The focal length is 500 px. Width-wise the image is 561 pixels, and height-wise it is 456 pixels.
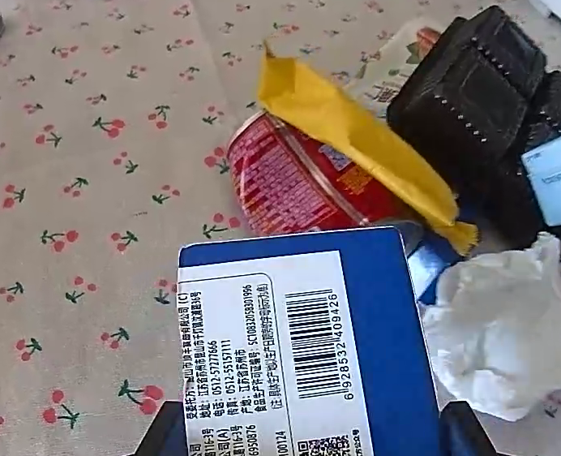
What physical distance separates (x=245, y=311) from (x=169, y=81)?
212mm

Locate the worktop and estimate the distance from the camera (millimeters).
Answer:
(27,224), 221 millimeters

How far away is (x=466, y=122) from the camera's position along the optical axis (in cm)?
20.7

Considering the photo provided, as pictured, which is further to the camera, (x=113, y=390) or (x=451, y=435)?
(x=113, y=390)

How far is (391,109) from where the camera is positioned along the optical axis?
22.9 cm

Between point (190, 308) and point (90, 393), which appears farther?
point (90, 393)

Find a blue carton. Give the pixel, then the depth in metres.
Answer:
[314, 427], 0.098 metres

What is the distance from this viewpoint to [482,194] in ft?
0.75

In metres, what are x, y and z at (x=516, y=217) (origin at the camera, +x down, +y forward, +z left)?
(-0.007, 0.225, -0.115)

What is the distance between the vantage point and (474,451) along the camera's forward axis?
8.4 cm

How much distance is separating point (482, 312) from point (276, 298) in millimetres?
92

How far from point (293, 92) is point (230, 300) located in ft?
0.40

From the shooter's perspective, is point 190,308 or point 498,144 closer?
point 190,308

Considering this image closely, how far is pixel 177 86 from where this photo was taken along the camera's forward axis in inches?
11.15

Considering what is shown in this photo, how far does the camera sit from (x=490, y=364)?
16.6 centimetres

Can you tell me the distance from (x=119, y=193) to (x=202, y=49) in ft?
0.41

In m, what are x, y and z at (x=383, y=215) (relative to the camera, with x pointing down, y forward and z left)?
(-0.005, 0.188, -0.039)

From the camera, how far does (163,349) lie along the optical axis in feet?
0.64

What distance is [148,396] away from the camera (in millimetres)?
184
